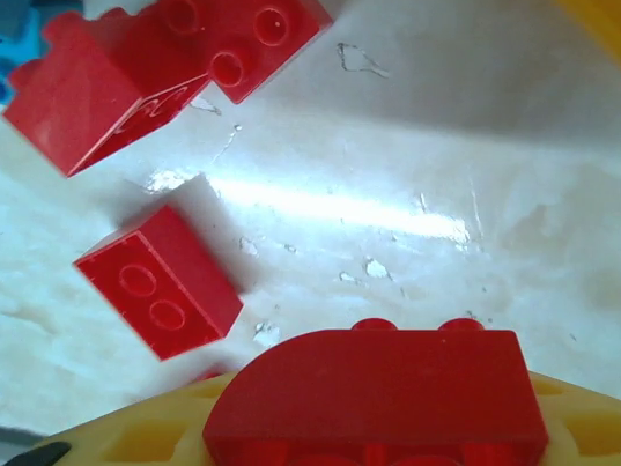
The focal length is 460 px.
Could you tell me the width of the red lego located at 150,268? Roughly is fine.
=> 2 inches
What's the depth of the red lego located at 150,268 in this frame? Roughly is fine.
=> Maybe 6 inches.
